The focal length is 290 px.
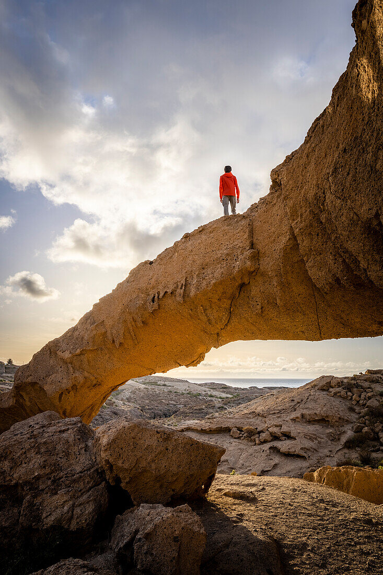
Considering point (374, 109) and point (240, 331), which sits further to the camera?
point (240, 331)

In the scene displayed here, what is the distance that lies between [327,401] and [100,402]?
6909 millimetres

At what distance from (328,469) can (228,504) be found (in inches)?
72.7

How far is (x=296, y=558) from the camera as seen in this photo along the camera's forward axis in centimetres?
216

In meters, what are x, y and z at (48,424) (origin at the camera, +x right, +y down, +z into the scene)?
(-1.76, 1.69, 3.55)

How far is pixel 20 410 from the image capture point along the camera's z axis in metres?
6.98

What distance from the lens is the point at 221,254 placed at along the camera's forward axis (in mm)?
4371

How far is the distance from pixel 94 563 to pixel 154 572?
25.8 inches

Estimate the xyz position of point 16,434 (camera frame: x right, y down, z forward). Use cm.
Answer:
(-204, 171, 336)

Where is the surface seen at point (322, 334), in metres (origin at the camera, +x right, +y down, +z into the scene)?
(1.92, 0.68, 4.21)

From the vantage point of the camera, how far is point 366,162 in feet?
7.68

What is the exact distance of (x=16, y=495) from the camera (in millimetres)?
2867

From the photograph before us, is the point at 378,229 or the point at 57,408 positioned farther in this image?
the point at 57,408

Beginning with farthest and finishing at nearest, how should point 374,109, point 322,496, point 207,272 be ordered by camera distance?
point 207,272, point 322,496, point 374,109

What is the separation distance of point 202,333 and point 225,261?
1.56 m

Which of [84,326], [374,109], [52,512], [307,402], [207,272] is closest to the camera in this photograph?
[374,109]

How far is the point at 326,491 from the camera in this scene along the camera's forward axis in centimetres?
349

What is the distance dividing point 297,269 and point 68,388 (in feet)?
18.8

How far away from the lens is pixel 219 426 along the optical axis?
976 centimetres

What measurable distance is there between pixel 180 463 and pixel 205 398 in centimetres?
2347

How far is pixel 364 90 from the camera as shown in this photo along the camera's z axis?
7.30ft

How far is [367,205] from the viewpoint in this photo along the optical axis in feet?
8.01

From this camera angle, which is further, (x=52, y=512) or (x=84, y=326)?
(x=84, y=326)
